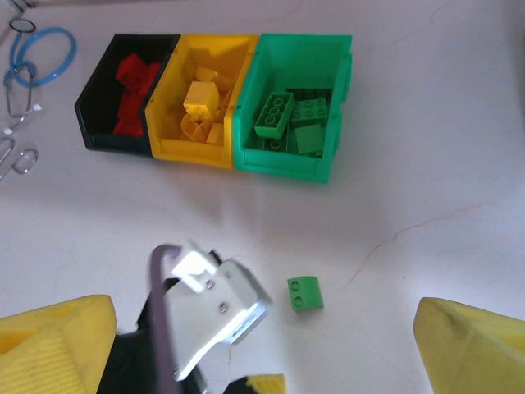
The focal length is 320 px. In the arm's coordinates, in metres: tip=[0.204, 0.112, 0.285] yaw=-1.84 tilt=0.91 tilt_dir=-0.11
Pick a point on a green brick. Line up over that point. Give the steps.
Green brick: pixel (303, 287)
Spot straight below the gripper: (314, 336)
Offset right in the picture ≈ -0.006 m
Offset up in the picture ≈ 0.046 m
Picture right, in the arm's axes = (cos(yaw), sin(yaw)) = (cos(-1.84), sin(-1.84)) = (-0.266, -0.964)
Picture up, in the arm's axes = (-sin(yaw), cos(yaw)) = (0.964, -0.266)
Move = offset right × picture right + offset up × picture up = -0.006 × (-0.266, -0.964) + 0.046 × (0.964, -0.266) = (0.046, -0.006) m
Goal = tip + move = (0.204, 0.112) + (0.046, -0.006) = (0.250, 0.106) m
Distance to move = √(0.046² + (-0.006)²) = 0.046 m
Lined up already (within 0.02 m)? 0.046 ≥ 0.02, so no
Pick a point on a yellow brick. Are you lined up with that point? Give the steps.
Yellow brick: pixel (201, 102)
Spot straight below the gripper: (314, 336)
Offset right in the picture ≈ -0.120 m
Offset up in the picture ≈ 0.266 m
Picture right, in the arm's axes = (cos(yaw), sin(yaw)) = (cos(-1.84), sin(-1.84)) = (-0.266, -0.964)
Picture up, in the arm's axes = (-sin(yaw), cos(yaw)) = (0.964, -0.266)
Move = offset right × picture right + offset up × picture up = -0.120 × (-0.266, -0.964) + 0.266 × (0.964, -0.266) = (0.288, 0.045) m
Goal = tip + move = (0.204, 0.112) + (0.288, 0.045) = (0.492, 0.157) m
Distance to move = √(0.288² + 0.045²) = 0.291 m
Lined up (within 0.02 m)? 0.291 ≥ 0.02, so no
